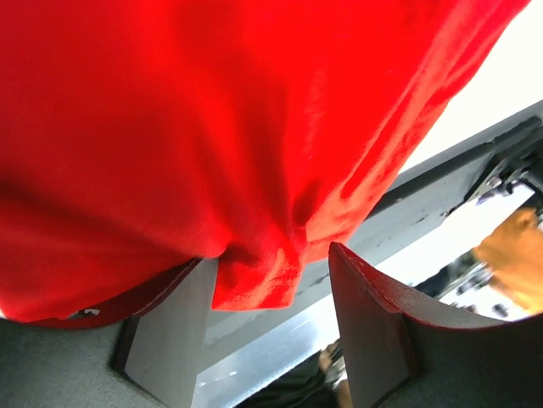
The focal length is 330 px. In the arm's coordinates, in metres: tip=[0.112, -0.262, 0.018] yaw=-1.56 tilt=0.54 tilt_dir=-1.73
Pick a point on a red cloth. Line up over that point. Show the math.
Red cloth: at (176, 131)
Spot straight below the gripper: (269, 247)
Gap right in the image ≈ -0.023 m
Gap up in the image ≈ 0.072 m
Image right, in the arm's axes = (cos(yaw), sin(yaw)) = (cos(-1.56), sin(-1.56)) = (0.011, -1.000)
Image up, in the arm's axes = (-sin(yaw), cos(yaw)) = (1.000, 0.011)
Move = gap right × image right + gap up × image up = -0.023 × (0.011, -1.000) + 0.072 × (1.000, 0.011) = (0.072, 0.024) m
Target = tip + move = (0.112, -0.262) + (0.072, 0.024) = (0.184, -0.238) m
Distance to move = √(0.072² + 0.024²) = 0.076 m
Already lined up (within 0.02 m)? 0.076 ≥ 0.02, so no
